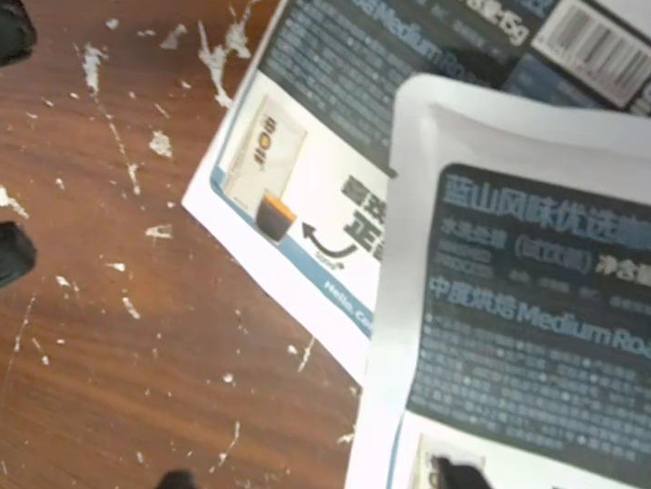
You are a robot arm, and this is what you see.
**Question:** How far is the surface at <564, 297> to the surface at <47, 246>? I need it in millimetres. Roughly is fine.
**Answer:** 197 mm.

**Question:** How far is the surface at <180, 188> to the surface at <80, 264>? I need it in millimetres. Roughly is fine.
**Answer:** 62 mm.

**Question:** How far is the surface at <551, 451> to the surface at <282, 369>? I need it in millimetres. Roughly is fine.
**Answer:** 82 mm.

**Question:** How far back from the surface at <551, 451> is the surface at <80, 264> along the optical axis? I need it in millimetres. Roughly is fine.
**Answer:** 92 mm.

**Question:** Are the camera and the surface at <47, 246> separated by more than 200 mm?
**Answer:** Yes.

**Question:** Where along the depth axis is the surface at <282, 369>, counting from the camera? I need it in millimetres. Roughly is fine.
**Answer:** 200 mm.

**Question:** the surface at <471, 226> or the surface at <180, 188> nearer to camera
**Answer:** The surface at <471, 226>.

